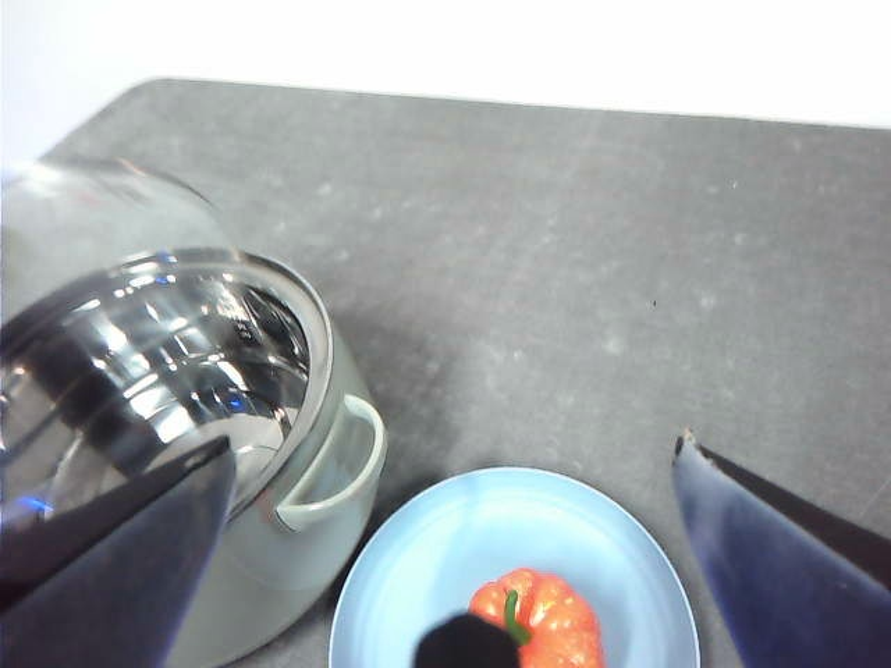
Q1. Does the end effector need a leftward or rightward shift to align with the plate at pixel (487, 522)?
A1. right

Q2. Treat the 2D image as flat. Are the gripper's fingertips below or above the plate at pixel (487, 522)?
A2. above

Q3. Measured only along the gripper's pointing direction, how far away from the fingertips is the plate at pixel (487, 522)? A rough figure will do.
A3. 9 in

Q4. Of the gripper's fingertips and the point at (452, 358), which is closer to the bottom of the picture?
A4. the gripper's fingertips

